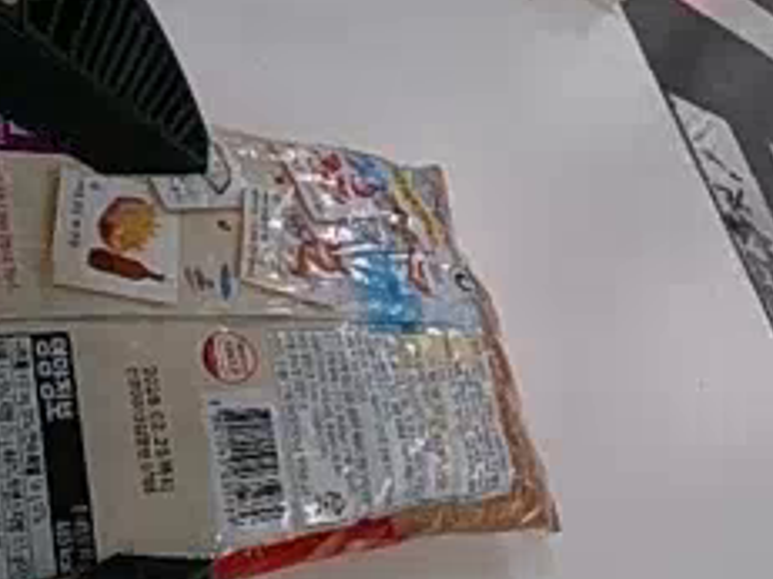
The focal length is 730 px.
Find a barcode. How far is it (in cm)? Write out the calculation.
Pixel: (245, 426)
Opposite edges: (240, 409), (254, 522)
Size in pixels = sqrt((254 - 240)^2 + (522 - 409)^2) = 114 px
Actual size ≈ 3.1 cm
Depth = focal length * actual size / size in pixels = 730 * 3.1 / 114 = 19.9 cm
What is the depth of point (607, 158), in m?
0.51
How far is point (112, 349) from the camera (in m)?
0.19
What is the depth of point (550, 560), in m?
0.30
